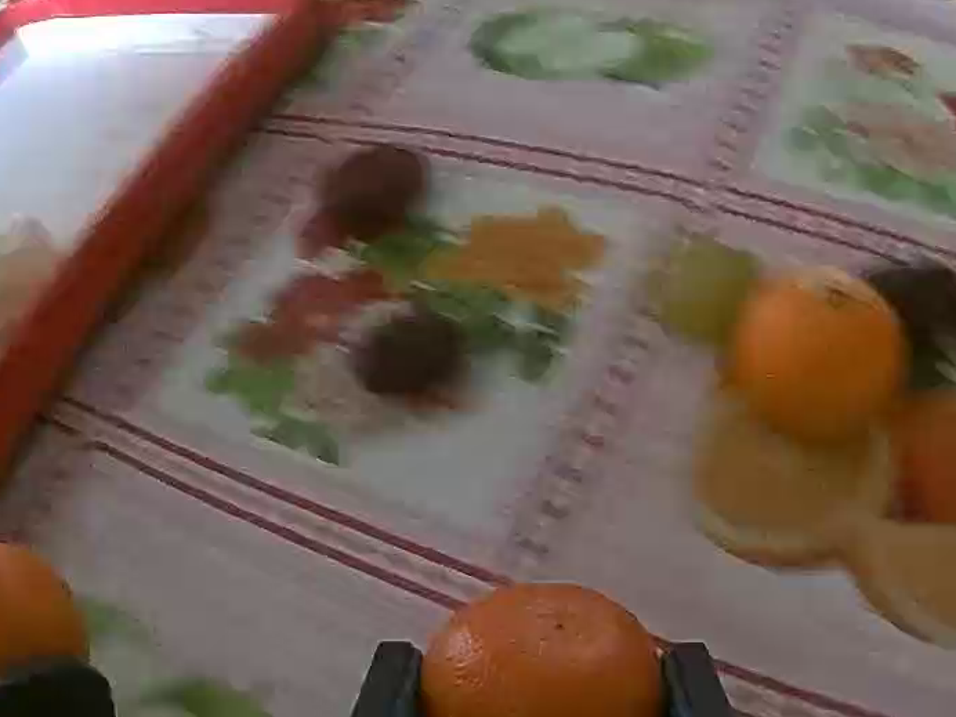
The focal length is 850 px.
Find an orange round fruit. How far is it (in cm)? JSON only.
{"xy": [540, 684], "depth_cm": 10.3}
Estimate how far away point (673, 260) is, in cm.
20.8
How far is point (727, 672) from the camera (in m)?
0.15
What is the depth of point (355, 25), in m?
0.30
